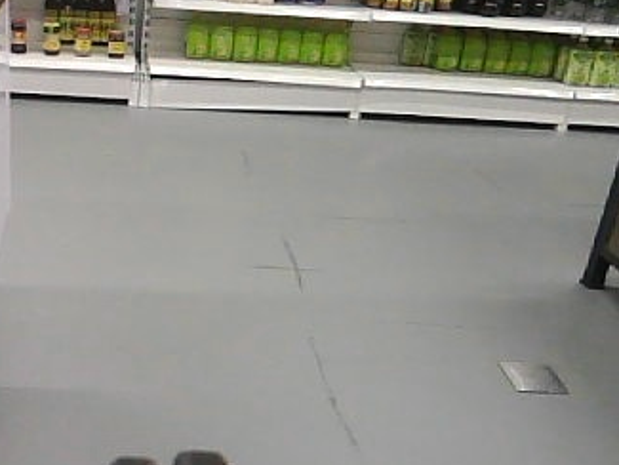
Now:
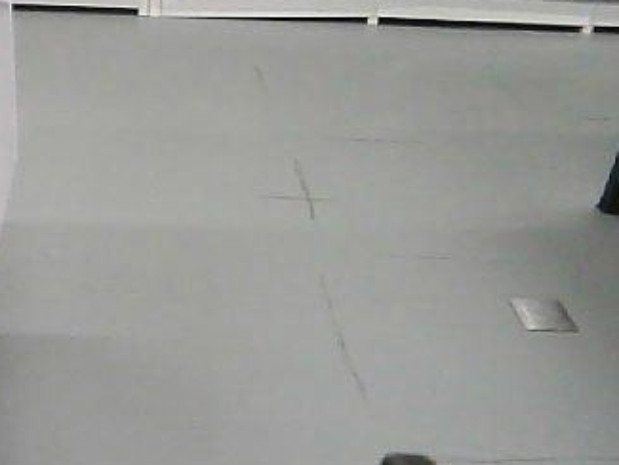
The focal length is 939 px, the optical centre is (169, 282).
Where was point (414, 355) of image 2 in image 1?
[405, 413]
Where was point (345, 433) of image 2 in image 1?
out of view
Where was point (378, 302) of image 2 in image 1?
[367, 364]
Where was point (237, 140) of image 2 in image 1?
[224, 216]
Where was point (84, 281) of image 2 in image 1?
[72, 340]
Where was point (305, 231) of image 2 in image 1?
[293, 298]
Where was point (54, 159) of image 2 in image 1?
[43, 230]
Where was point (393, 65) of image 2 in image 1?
[376, 154]
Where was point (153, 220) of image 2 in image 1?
[142, 286]
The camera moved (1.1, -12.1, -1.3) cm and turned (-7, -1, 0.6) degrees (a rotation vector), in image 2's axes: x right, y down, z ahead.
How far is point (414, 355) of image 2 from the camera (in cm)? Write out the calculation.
Match in image 1: (405, 413)
Lens distortion: small
With the camera's turn undone = (405, 413) rotated by (7, 1, -0.6) degrees = (421, 295)
Shift in y = 295 - 355 = -60 px
Pixels from centre = 295 - 282 = 13 px
Depth = (focal length * move down - pixels from centre * move ahead) / shift = (939 * (-12.1) - 13 * (-1.3)) / (-60) = (-11361.9 - (-16.9)) / (-60) = -11345 / (-60) = 189.1 cm
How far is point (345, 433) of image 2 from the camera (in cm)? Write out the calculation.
Match in image 1: out of view, so can't triangulate
Depth by eye ~ 169.1 cm
